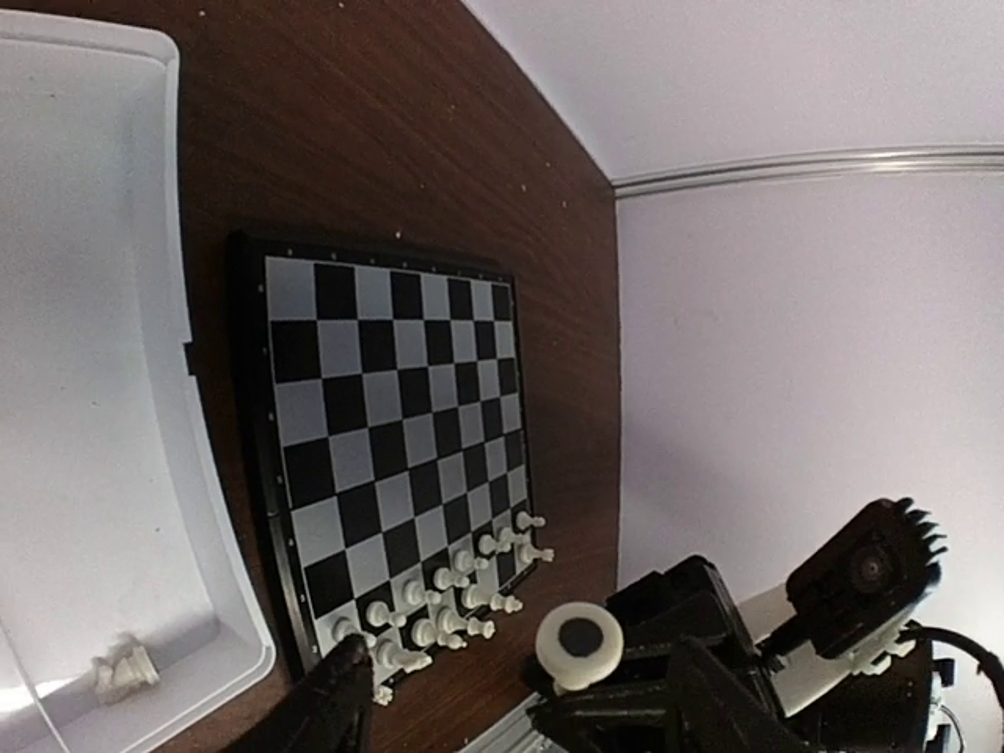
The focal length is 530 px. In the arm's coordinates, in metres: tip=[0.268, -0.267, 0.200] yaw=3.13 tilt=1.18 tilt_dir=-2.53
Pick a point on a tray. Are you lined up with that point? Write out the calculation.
Tray: pixel (96, 392)
Going straight down, the gripper lands at: (128, 543)
Gap right in the image ≈ -0.018 m
Gap up in the image ≈ 0.063 m
Image right, in the arm's axes = (cos(yaw), sin(yaw)) = (cos(3.13), sin(3.13)) = (-1.000, 0.012)
Image up, in the arm's axes = (-sin(yaw), cos(yaw)) = (-0.012, -1.000)
Move = gap right × image right + gap up × image up = -0.018 × (-1.000, 0.012) + 0.063 × (-0.012, -1.000) = (0.017, -0.063) m
New position = tip + move = (0.268, -0.267) + (0.017, -0.063) = (0.285, -0.330) m
Distance to move = √(0.017² + (-0.063)²) = 0.065 m
Lined up (within 0.02 m)? 0.065 ≥ 0.02, so no
